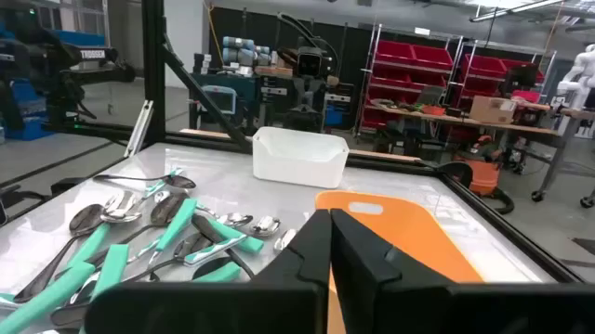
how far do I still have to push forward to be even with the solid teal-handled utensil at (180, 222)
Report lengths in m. Around 0.244m to go.
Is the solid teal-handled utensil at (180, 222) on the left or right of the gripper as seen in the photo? I'd say left.
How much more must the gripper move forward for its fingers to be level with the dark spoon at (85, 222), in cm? Approximately 22.7cm.
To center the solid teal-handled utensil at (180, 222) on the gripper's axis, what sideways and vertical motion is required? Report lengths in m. Move the gripper 0.163m to the left and 0.146m down.
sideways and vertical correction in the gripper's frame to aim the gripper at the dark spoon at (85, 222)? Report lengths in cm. Aligning the claw with the dark spoon at (85, 222) in the end effector's frame takes 27.5cm to the left and 13.7cm down.
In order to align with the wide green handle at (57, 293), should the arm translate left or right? For the wide green handle at (57, 293), it's left.
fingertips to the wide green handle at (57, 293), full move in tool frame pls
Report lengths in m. In the end effector's own frame, reaching the wide green handle at (57, 293) takes a move of 0.216m to the left, 0.133m down and 0.104m forward.
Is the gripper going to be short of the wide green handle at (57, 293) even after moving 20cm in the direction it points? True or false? false
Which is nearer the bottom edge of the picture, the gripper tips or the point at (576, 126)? The gripper tips are nearer the bottom of the picture than the point at (576, 126).
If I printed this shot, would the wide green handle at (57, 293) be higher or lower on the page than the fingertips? In the shot, the wide green handle at (57, 293) appears lower than the fingertips.
